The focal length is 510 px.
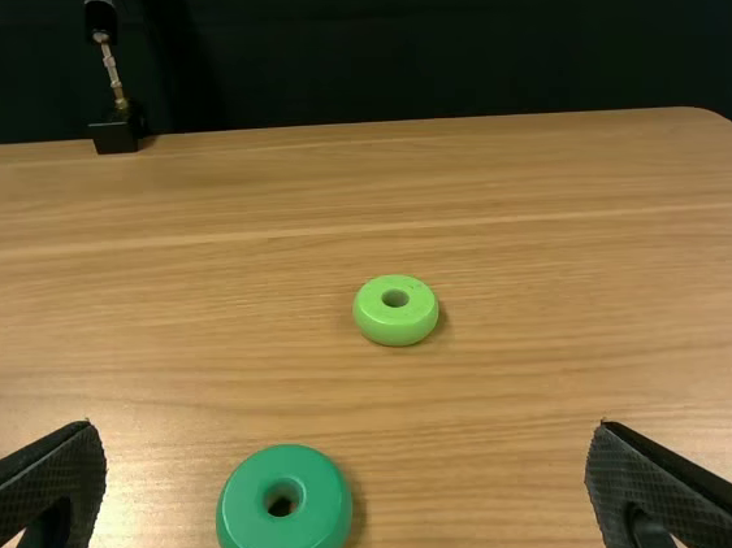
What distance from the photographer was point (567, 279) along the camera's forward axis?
1.187ft

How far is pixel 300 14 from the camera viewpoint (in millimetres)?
636

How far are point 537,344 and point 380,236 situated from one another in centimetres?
15.2

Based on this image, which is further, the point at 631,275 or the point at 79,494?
the point at 631,275

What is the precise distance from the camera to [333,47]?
66.2cm

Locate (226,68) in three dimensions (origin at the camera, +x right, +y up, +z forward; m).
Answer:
(-0.189, 0.280, 0.670)

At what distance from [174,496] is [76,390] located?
0.329 feet

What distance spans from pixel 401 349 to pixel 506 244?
0.464 feet

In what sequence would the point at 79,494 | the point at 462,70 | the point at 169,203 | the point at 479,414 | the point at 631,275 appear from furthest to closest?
the point at 462,70, the point at 169,203, the point at 631,275, the point at 479,414, the point at 79,494

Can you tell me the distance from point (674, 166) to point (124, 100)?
0.590 m

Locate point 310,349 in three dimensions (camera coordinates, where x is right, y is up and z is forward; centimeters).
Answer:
(-3.4, -4.7, 31.0)

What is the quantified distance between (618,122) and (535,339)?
39.7cm

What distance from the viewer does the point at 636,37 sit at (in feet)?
2.214

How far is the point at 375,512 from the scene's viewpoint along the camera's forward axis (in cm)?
22.9

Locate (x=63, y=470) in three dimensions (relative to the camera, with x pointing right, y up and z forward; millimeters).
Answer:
(-50, -33, 81)

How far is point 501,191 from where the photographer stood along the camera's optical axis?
46.4 centimetres

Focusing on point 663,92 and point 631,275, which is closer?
point 631,275

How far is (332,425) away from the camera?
0.266 metres

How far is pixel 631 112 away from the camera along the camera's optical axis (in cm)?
61.5

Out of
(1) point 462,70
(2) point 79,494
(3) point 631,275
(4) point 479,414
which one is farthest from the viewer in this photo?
(1) point 462,70

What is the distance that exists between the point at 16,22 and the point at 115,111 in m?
0.225

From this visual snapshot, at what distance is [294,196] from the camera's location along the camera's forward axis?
463 millimetres
